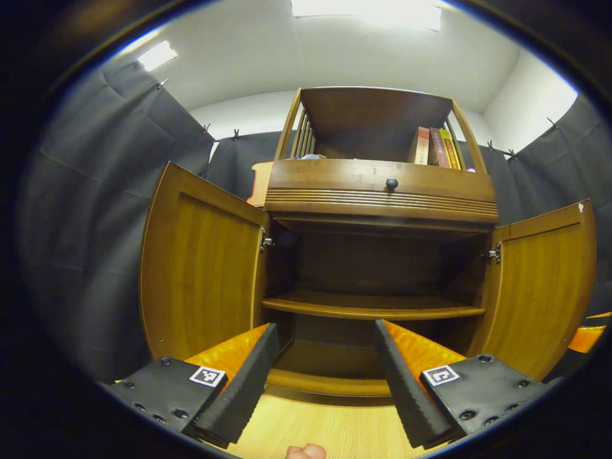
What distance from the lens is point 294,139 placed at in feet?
2.166

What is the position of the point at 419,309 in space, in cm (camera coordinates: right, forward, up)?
(26.4, 39.4, -21.7)

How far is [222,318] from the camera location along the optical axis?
0.319 metres

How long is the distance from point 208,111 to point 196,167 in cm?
168.0

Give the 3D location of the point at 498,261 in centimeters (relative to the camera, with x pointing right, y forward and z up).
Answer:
(39.5, 27.6, -7.5)

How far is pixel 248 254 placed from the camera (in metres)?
0.404

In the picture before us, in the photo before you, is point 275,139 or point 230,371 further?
point 275,139

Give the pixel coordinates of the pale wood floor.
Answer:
[325,427]

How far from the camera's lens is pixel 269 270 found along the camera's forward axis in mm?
486

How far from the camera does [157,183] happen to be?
20.3 cm

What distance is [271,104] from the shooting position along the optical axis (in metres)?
1.701

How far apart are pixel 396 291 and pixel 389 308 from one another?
26.7 centimetres

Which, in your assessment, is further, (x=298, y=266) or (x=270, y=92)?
(x=270, y=92)

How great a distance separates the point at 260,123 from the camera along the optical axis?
1.660 meters

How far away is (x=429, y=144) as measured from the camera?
21.60 inches

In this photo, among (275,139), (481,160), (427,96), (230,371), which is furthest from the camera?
(275,139)

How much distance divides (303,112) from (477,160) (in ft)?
2.064

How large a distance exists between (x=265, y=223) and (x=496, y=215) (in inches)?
21.18
